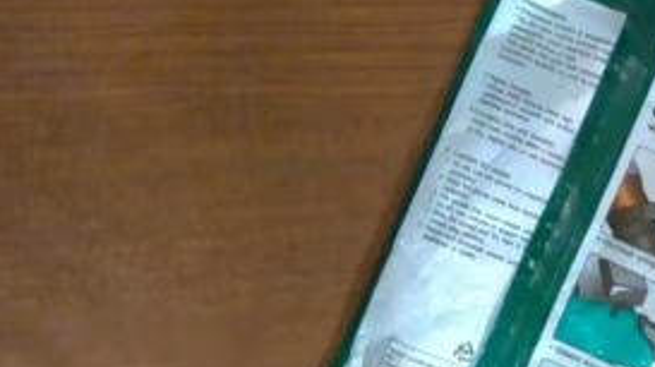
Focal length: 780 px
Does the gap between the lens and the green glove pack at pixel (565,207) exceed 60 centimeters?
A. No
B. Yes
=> A
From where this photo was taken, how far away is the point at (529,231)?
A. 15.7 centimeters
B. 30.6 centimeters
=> B
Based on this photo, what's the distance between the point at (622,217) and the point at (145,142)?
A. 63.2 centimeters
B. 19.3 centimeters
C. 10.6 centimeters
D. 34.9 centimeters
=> B
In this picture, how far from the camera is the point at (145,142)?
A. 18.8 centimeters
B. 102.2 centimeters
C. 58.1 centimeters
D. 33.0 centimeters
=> D
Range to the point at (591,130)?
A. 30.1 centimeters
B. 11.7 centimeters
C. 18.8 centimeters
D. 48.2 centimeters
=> A
